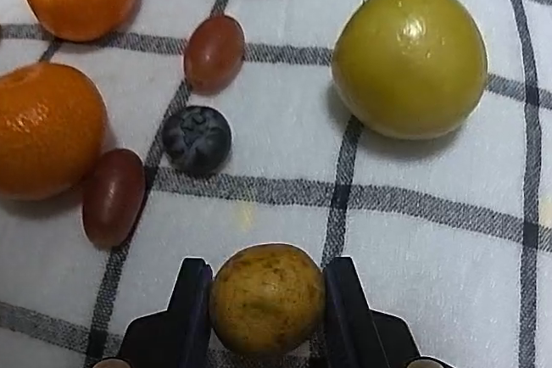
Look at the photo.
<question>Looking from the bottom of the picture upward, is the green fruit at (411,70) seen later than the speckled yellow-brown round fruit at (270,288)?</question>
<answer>yes</answer>
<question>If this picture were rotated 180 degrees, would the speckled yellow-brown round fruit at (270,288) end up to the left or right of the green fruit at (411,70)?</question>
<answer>right</answer>
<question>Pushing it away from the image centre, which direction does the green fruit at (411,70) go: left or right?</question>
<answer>right</answer>
